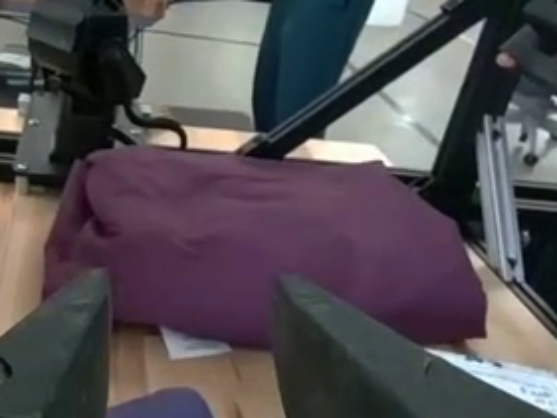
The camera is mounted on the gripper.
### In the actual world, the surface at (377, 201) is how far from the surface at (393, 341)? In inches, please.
18.4 in

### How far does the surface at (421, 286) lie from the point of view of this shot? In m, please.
0.470 m

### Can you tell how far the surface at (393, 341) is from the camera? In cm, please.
8.4 cm

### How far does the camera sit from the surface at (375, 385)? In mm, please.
74 mm

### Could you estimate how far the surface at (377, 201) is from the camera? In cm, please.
54.7 cm

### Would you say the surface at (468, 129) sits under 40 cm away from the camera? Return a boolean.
false

